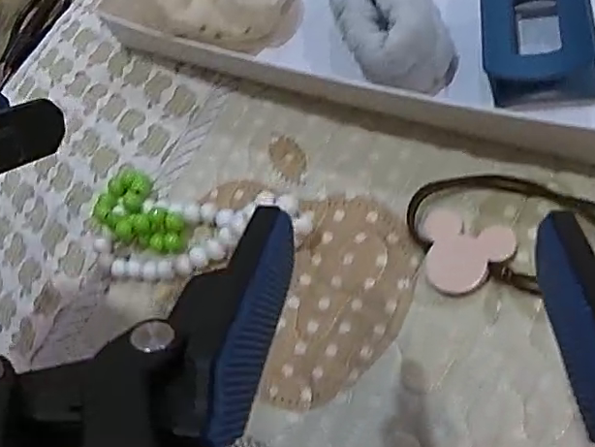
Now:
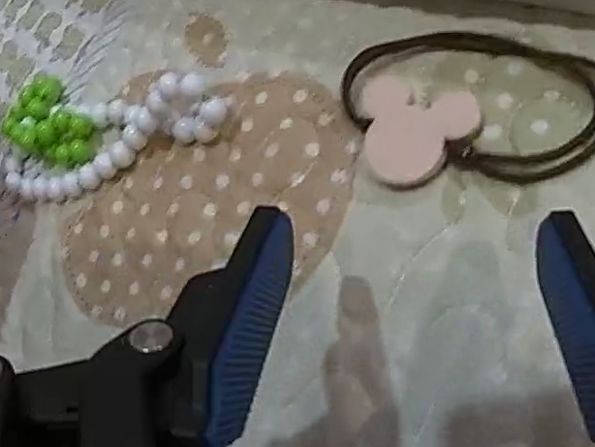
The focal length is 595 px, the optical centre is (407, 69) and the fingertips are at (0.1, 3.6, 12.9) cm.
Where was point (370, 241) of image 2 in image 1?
[426, 335]
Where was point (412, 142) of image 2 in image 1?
[463, 262]
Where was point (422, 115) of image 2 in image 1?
[471, 242]
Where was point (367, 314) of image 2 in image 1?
[421, 389]
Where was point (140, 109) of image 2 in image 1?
[234, 215]
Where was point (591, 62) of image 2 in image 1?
out of view
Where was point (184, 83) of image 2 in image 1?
[277, 201]
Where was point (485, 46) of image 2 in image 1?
[521, 187]
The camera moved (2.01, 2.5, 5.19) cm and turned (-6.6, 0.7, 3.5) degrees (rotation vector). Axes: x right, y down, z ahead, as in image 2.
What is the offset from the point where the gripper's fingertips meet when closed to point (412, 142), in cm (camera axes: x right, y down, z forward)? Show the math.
Match in image 1: (463, 262)
Lens distortion: too large to triangulate
Depth by eye ≈ 16.7 cm
Right of the camera = (x − centre x) × depth / focal length = (412 − 407) × 16.7 / 595 = 0.1 cm
Down from the camera = (y − centre y) × depth / focal length = (142 − 69) × 16.7 / 595 = 2.0 cm
Offset = (right, down, depth) − fingertips = (0.1, 2.0, 16.7) − (0.1, 3.6, 12.9) = (0.0, -1.6, 3.8) cm
If I closed now, would that point be between the fingertips? no
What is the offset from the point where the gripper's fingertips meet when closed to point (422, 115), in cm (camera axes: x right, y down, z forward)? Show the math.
Match in image 1: (471, 242)
Lens distortion: too large to triangulate
Depth by eye ≈ 17.0 cm
Right of the camera = (x − centre x) × depth / focal length = (422 − 407) × 17.0 / 595 = 0.4 cm
Down from the camera = (y − centre y) × depth / focal length = (115 − 69) × 17.0 / 595 = 1.3 cm
Offset = (right, down, depth) − fingertips = (0.4, 1.3, 17.0) − (0.1, 3.6, 12.9) = (0.3, -2.3, 4.1) cm
If I closed now, would that point be between the fingertips? no
